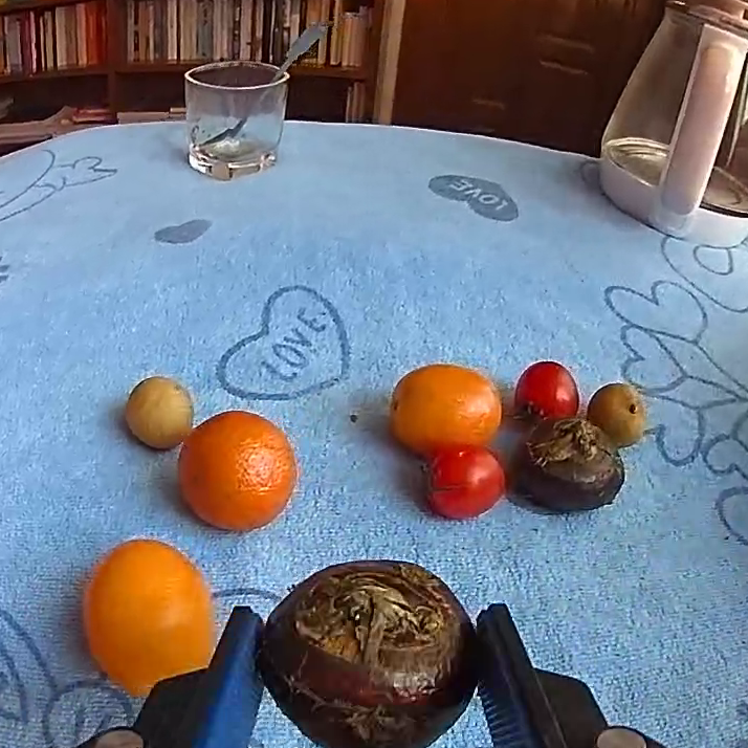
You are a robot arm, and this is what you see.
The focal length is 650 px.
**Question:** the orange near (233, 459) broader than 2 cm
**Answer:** yes

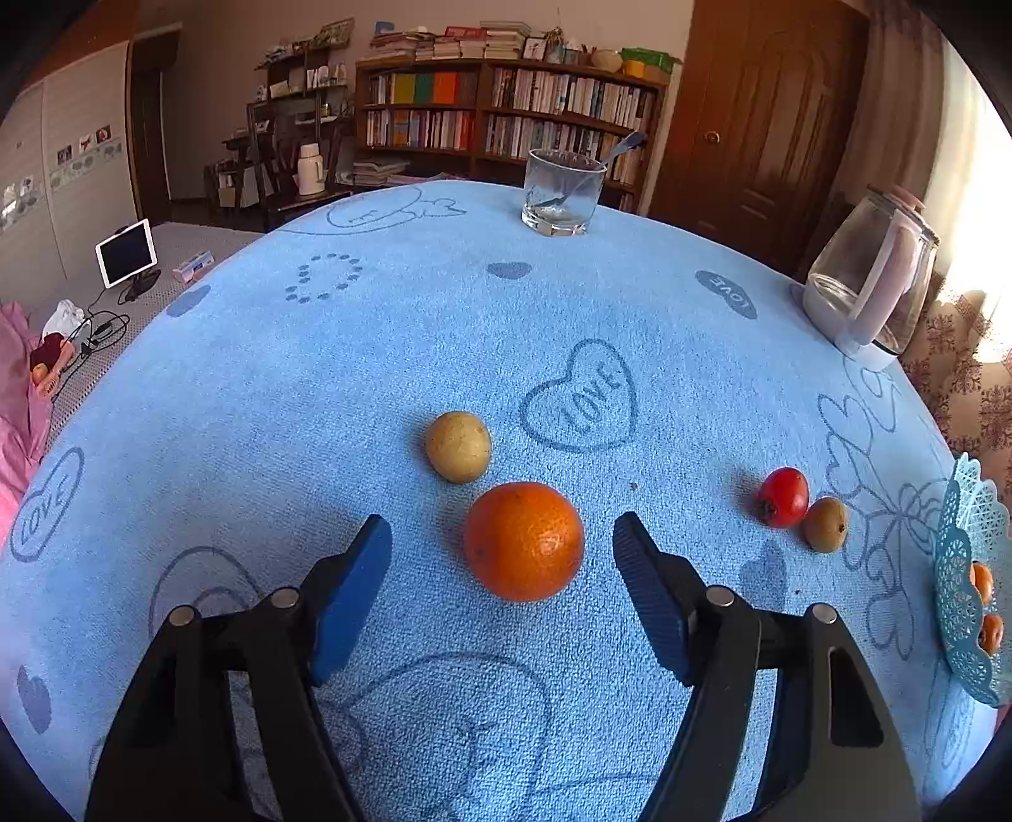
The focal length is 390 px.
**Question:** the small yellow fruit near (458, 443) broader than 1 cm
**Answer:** yes

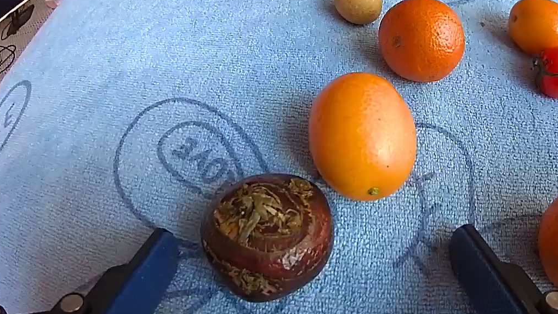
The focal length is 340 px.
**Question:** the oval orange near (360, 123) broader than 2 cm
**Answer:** yes

